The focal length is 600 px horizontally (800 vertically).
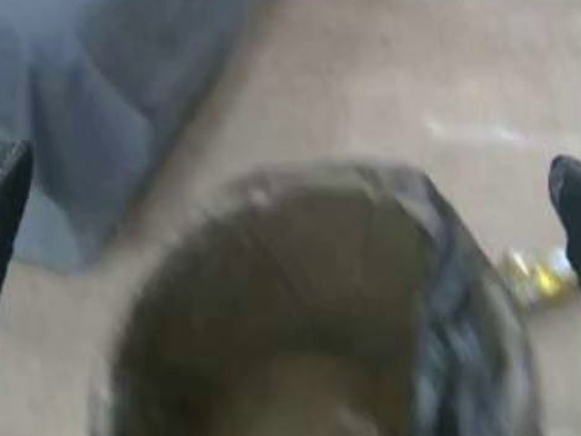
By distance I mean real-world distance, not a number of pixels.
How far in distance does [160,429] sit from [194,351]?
0.179ft

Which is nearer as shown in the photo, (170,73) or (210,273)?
(210,273)

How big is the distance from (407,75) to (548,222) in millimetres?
330

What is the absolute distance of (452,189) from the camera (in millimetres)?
837

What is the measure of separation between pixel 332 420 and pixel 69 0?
0.452 m

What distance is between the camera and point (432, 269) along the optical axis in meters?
0.419

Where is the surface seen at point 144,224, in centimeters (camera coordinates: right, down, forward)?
(-21.7, 0.7, 87.1)

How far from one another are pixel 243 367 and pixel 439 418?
174mm

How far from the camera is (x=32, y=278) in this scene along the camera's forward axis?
82.6cm

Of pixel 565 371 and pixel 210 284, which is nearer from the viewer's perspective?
pixel 210 284

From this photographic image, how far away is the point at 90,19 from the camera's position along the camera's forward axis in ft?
2.209

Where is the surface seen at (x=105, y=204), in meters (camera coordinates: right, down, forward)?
(-0.242, -0.013, 0.762)

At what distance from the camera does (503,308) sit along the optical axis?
37.1 centimetres

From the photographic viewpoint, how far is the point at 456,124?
93.1 cm

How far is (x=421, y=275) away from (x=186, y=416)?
0.190 m

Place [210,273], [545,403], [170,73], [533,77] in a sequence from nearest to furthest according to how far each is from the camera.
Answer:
[210,273], [545,403], [170,73], [533,77]

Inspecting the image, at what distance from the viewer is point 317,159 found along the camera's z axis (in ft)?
3.008

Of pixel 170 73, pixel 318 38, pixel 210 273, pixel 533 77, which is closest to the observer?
pixel 210 273

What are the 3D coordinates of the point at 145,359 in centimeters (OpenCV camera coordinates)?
(-9.8, 7.1, 39.8)

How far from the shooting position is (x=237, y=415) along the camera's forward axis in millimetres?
509

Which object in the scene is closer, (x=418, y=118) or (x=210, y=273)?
(x=210, y=273)

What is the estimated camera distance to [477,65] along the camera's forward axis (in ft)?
3.358

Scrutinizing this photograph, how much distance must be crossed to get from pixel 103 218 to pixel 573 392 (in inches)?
22.33
